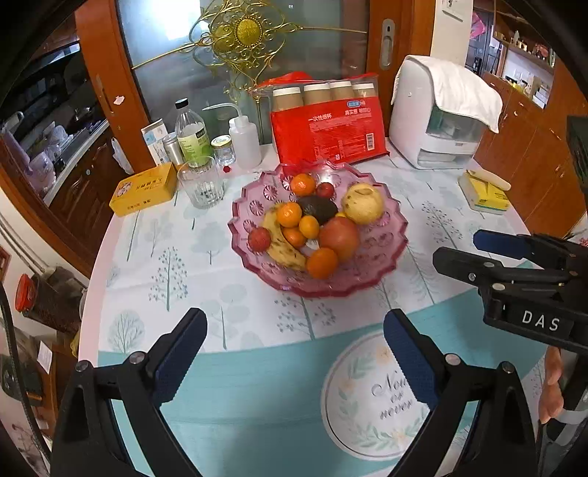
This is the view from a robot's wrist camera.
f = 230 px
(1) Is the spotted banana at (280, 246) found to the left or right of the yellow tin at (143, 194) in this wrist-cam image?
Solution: Right
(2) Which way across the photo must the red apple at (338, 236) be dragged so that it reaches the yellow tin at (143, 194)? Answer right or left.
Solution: Left
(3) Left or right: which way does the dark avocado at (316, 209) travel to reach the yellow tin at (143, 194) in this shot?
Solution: Left
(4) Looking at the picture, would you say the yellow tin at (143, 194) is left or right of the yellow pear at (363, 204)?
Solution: Left
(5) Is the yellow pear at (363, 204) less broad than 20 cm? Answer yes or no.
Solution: Yes
